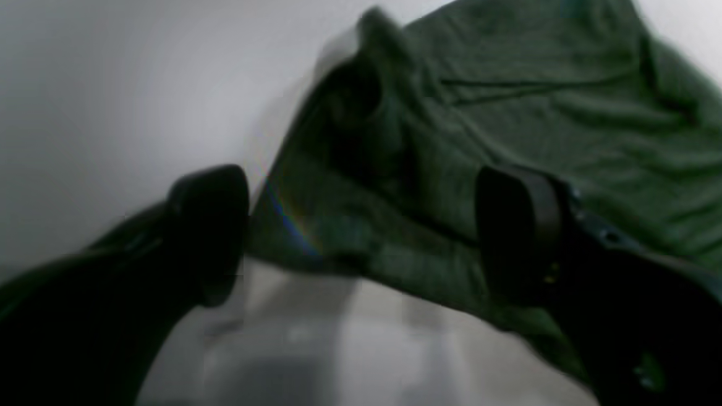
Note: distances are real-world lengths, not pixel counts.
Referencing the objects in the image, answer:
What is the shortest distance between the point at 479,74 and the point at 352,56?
8.5cm

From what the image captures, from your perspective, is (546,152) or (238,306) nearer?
(238,306)

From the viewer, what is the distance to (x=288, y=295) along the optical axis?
0.479 ft

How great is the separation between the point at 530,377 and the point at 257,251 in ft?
0.510

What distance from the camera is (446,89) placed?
19.6 cm

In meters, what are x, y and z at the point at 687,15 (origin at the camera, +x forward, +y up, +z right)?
(0.282, 0.165, 0.286)

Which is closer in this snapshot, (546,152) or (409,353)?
(409,353)

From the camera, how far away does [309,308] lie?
0.485 feet

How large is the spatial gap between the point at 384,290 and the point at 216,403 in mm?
82

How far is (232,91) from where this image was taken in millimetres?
150

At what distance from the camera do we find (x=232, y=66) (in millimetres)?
151

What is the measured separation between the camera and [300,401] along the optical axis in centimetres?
14.1

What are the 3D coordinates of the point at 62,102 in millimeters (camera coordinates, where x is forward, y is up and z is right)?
(130, 39, -115)

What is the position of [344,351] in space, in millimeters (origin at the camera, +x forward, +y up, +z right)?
(149, -66, -8)

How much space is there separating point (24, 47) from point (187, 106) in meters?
0.061

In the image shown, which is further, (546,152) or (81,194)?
(546,152)

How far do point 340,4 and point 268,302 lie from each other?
15.0 centimetres

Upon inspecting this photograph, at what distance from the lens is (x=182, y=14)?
148mm

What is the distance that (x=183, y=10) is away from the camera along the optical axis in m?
0.149

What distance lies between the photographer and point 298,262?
149mm

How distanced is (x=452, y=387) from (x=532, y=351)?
51 mm
